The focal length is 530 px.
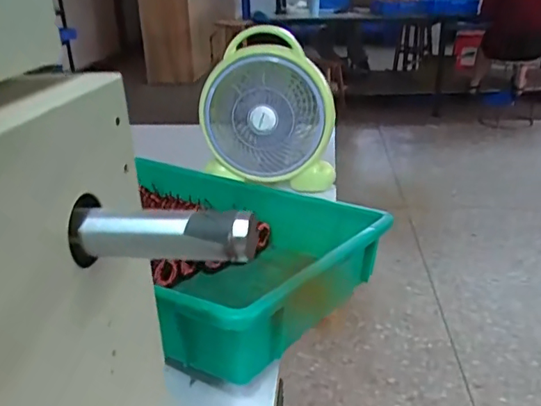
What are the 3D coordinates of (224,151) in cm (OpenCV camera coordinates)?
(-7.5, -8.3, 85.9)

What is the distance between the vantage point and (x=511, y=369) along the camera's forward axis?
1482mm

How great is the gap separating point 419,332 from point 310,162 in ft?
3.318

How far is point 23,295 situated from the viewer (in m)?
0.213

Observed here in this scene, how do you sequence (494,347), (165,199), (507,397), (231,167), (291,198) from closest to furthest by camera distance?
(291,198) → (165,199) → (231,167) → (507,397) → (494,347)

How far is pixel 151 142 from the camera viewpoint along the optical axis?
1.273 meters

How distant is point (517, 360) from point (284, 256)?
1155mm

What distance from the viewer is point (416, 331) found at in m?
1.639

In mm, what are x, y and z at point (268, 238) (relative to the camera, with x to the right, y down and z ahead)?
(-3, 46, 682)

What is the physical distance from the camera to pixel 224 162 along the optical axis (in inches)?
33.94

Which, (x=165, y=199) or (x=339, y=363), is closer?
(x=165, y=199)

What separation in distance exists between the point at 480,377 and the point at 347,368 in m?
0.366

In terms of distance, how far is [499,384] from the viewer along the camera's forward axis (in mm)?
1438

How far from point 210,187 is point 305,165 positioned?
0.179 meters

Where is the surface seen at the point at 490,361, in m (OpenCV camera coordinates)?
(0.632, 0.456, 1.512)

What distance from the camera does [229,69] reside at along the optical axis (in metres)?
0.809

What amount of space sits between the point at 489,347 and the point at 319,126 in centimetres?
107.3

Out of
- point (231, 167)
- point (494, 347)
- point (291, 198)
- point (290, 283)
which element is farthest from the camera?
point (494, 347)

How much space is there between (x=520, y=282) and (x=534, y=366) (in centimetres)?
48.2

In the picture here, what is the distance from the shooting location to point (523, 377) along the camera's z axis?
1457mm

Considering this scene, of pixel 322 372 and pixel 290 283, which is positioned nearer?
pixel 290 283

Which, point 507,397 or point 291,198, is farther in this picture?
point 507,397

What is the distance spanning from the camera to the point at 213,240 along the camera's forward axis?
204 mm
